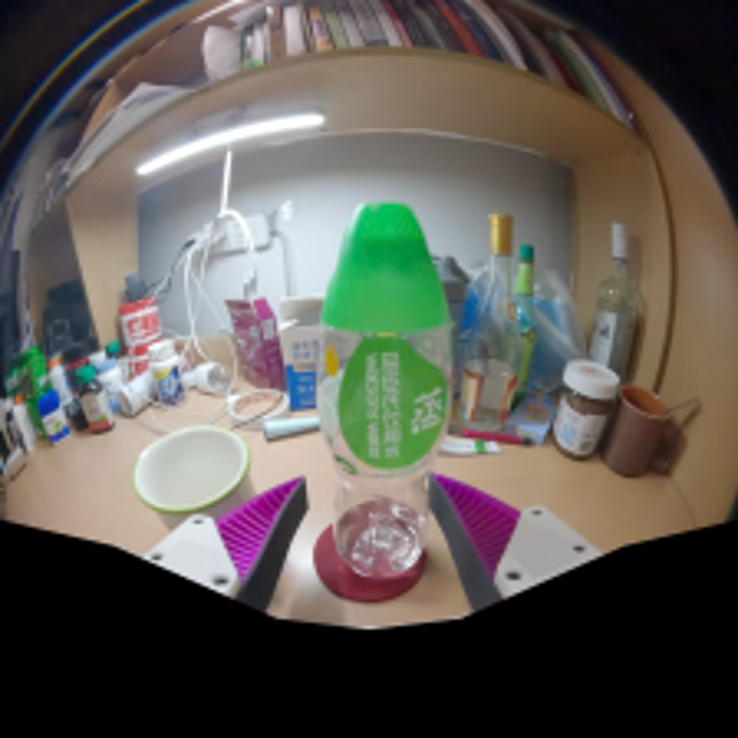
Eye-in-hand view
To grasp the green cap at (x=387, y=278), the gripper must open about 3.8 centimeters.
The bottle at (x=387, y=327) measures 5.7 centimeters across.
